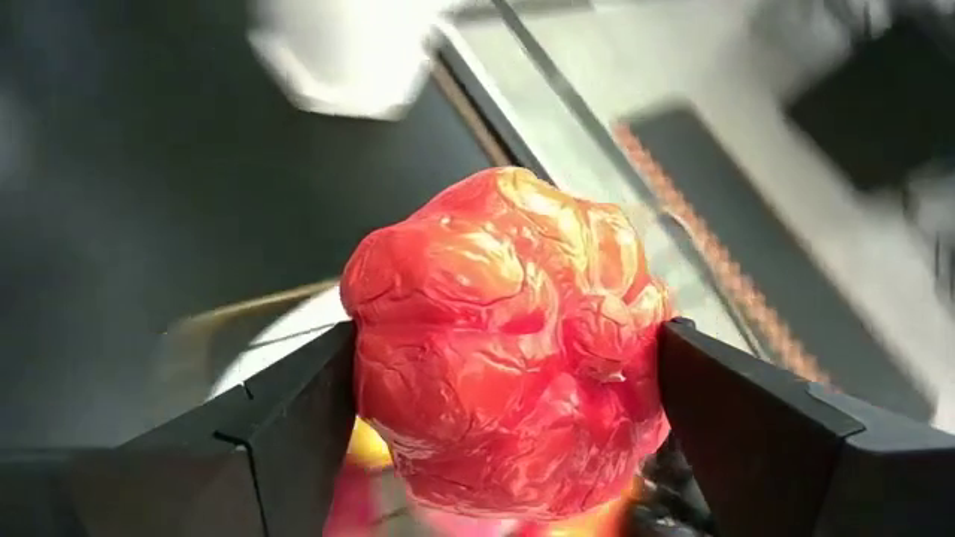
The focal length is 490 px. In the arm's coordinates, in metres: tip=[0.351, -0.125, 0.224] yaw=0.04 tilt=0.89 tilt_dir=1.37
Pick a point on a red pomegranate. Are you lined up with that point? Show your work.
Red pomegranate: at (506, 336)
Where the gripper would land if it went straight down: (521, 347)
Error right in the image ≈ -0.008 m
Error up in the image ≈ -0.003 m
Image right, in the arm's axes = (cos(yaw), sin(yaw)) = (cos(0.04), sin(0.04)) = (0.999, 0.040)
Image up, in the arm's axes = (-sin(yaw), cos(yaw)) = (-0.040, 0.999)
Move = error right · image right + error up · image up = -0.008 · (0.999, 0.040) + (-0.003) · (-0.040, 0.999) = (-0.008, -0.003) m
Goal = tip + move = (0.351, -0.125) + (-0.008, -0.003) = (0.343, -0.128) m
Length of the move = √((-0.008)² + (-0.003)²) = 0.009 m
Lined up (within 0.02 m)? 0.009 < 0.02, so yes
